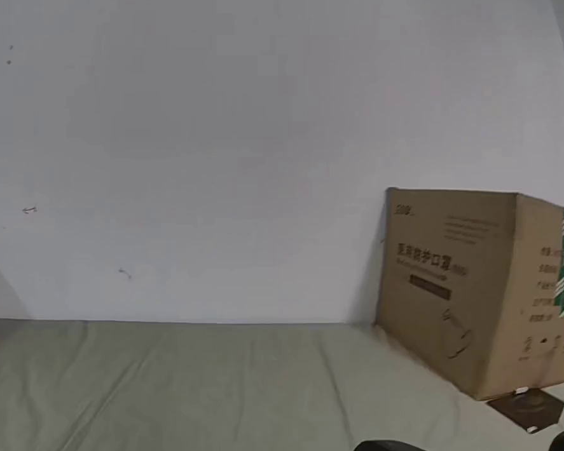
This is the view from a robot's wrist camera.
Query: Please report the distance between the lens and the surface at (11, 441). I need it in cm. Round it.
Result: 40 cm
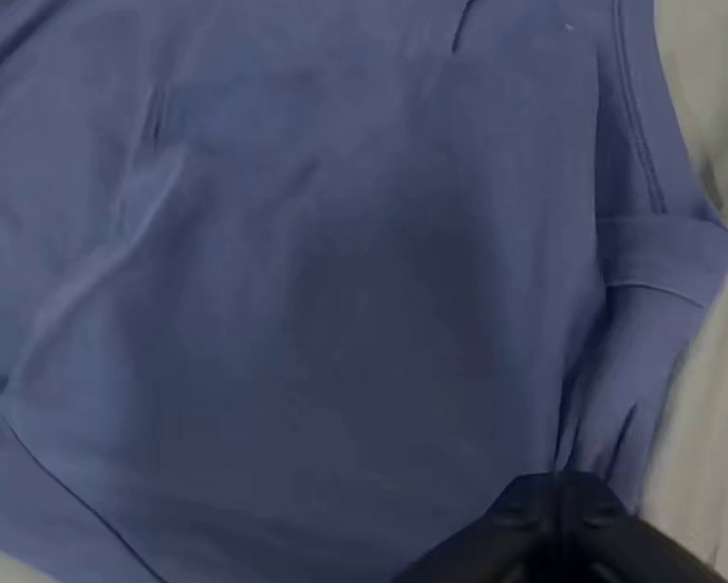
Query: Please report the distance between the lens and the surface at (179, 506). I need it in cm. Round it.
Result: 15 cm
